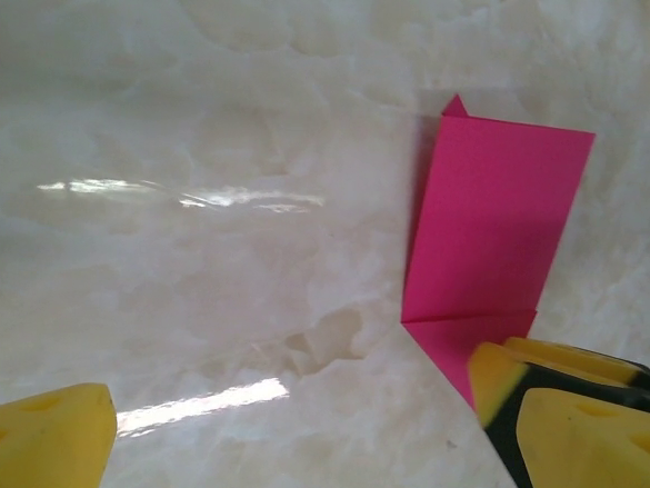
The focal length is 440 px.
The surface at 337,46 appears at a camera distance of 0.164m.
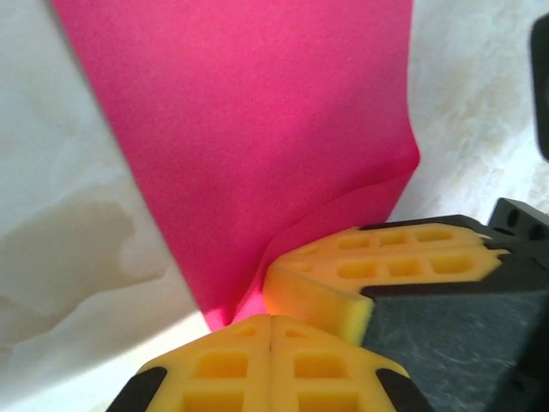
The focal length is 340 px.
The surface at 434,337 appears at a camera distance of 0.070m.
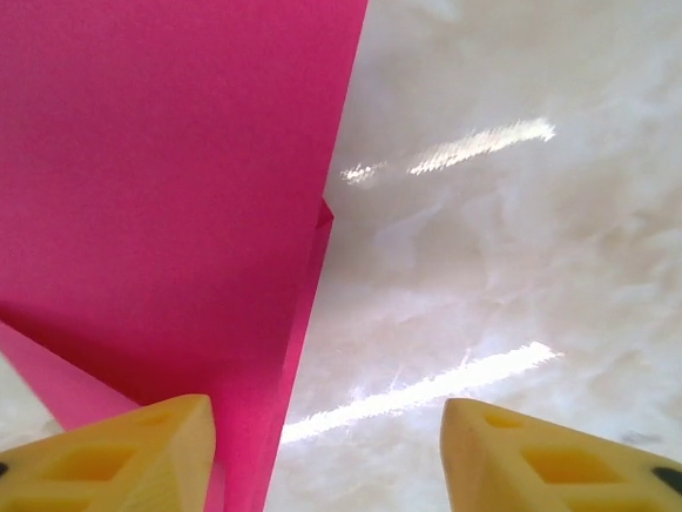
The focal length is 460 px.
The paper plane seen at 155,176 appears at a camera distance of 0.119m.
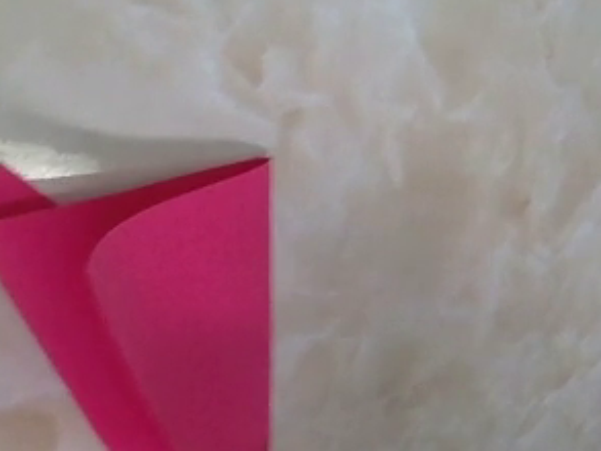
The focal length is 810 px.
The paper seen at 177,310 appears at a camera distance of 0.192m.
